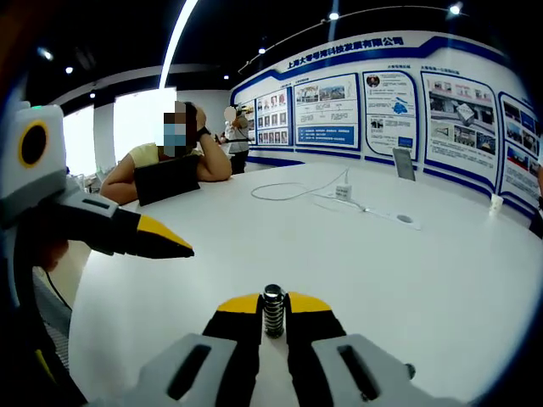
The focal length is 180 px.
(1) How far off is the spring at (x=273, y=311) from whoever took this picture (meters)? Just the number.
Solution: 0.107
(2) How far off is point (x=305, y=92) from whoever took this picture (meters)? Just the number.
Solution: 2.328
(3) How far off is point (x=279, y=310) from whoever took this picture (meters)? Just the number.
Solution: 0.109
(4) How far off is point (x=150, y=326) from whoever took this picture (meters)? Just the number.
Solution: 0.114
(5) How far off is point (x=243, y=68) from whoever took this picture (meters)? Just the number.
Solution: 3.065
